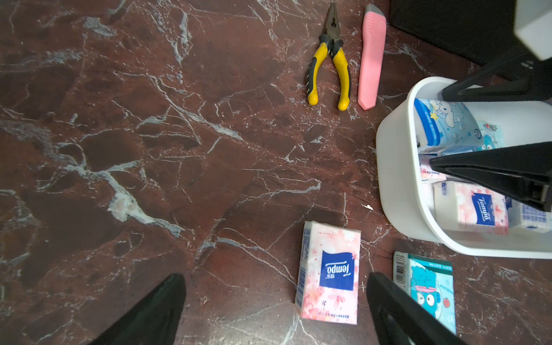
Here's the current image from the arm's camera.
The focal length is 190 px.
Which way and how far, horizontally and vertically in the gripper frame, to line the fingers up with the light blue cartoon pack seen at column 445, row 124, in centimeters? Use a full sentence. Aligning the claw with the light blue cartoon pack seen at column 445, row 124 in the gripper frame takes 17.6 centimeters to the right and 3.9 centimeters up.
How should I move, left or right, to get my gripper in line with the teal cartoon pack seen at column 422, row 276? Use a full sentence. With respect to the fingers, the teal cartoon pack seen at column 422, row 276 is located on the right.
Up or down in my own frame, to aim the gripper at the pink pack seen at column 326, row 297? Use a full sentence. In the gripper's frame, the vertical direction toward the pink pack seen at column 326, row 297 is down.
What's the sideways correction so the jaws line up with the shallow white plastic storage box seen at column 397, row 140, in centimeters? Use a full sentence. Laterally, the shallow white plastic storage box seen at column 397, row 140 lies away from the gripper tips by 12.5 centimeters to the right.
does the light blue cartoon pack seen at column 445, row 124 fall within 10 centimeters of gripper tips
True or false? False
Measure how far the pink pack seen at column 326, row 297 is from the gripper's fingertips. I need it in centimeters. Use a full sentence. The pink pack seen at column 326, row 297 sits 9.6 centimeters from the gripper's fingertips.
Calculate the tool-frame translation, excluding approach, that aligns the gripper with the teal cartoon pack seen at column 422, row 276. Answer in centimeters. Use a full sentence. To center the teal cartoon pack seen at column 422, row 276 on the tool axis, the gripper moves 14.5 centimeters to the right and 8.4 centimeters down.
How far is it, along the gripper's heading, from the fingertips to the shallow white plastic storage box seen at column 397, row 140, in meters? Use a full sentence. The approach-axis offset between the TCP and the shallow white plastic storage box seen at column 397, row 140 is 0.127 meters.
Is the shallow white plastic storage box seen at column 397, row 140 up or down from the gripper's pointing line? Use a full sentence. For pointing at the shallow white plastic storage box seen at column 397, row 140, the required vertical shift in the gripper frame is up.
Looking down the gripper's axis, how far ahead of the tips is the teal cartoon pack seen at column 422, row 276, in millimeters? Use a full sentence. Along the tool axis, the teal cartoon pack seen at column 422, row 276 sits beyond the tool tip by 64 millimeters.
